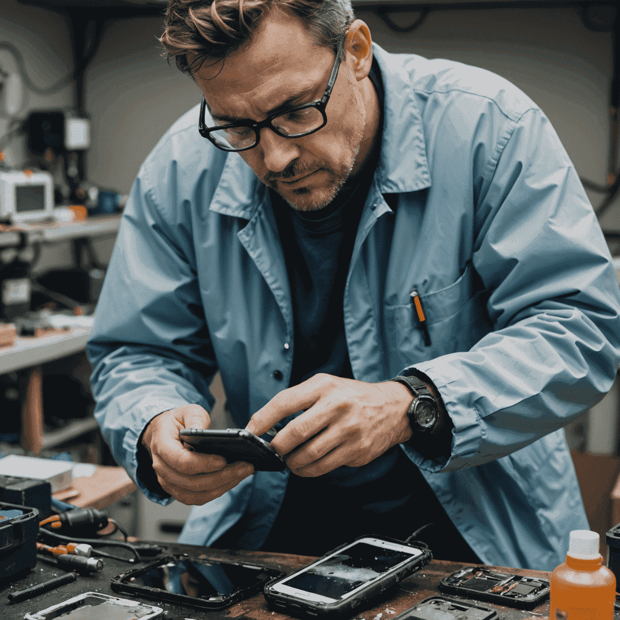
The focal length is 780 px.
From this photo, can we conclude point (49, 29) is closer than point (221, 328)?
No

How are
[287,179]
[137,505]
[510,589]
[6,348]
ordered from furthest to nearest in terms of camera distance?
[137,505] > [6,348] > [287,179] > [510,589]

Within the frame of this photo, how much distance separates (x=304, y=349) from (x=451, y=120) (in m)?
0.44

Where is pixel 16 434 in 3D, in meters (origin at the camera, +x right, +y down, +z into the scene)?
(-0.96, 0.41, 2.57)

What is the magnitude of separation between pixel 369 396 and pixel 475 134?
19.1 inches

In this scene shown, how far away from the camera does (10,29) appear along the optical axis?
3136 millimetres

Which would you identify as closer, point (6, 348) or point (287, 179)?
point (287, 179)

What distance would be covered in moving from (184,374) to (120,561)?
364 millimetres

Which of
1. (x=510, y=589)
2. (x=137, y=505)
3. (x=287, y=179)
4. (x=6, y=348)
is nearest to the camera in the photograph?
(x=510, y=589)

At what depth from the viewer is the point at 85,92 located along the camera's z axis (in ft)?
12.1

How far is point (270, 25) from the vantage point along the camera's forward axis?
3.47 feet

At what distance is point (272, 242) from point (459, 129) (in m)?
0.35

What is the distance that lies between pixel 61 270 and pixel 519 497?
2.45 meters

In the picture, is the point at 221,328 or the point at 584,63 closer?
the point at 221,328

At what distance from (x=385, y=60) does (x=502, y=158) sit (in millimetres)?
287

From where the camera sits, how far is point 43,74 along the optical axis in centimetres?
340

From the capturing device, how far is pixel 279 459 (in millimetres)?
954

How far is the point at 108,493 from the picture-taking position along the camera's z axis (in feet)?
5.49

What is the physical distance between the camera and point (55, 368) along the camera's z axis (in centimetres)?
301

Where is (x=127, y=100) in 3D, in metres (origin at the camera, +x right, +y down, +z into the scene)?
(-0.85, -0.97, 3.63)

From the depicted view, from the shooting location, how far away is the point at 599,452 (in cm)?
310

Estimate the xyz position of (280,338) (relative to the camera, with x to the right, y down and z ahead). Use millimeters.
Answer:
(-48, 47, 1283)

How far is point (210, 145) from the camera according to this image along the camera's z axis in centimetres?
135
